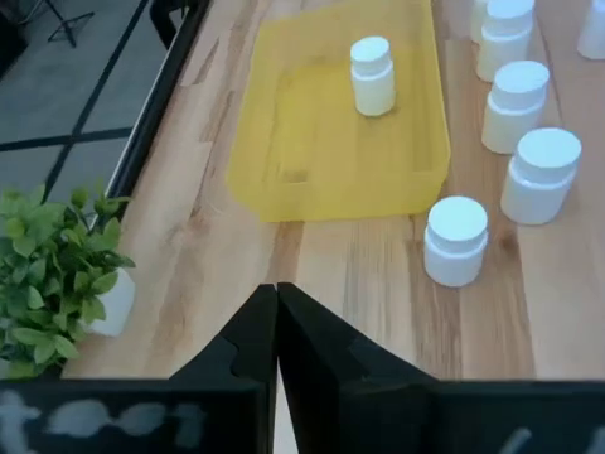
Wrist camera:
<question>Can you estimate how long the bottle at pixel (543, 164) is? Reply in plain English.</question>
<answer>In real life, the bottle at pixel (543, 164) is about 3.0 in long.</answer>
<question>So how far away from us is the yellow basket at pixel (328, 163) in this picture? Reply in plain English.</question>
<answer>The yellow basket at pixel (328, 163) is at a depth of 16.7 in.</answer>
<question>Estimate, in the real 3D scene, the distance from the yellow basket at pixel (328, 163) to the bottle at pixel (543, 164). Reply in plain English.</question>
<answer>The yellow basket at pixel (328, 163) and the bottle at pixel (543, 164) are 7.6 in apart.</answer>
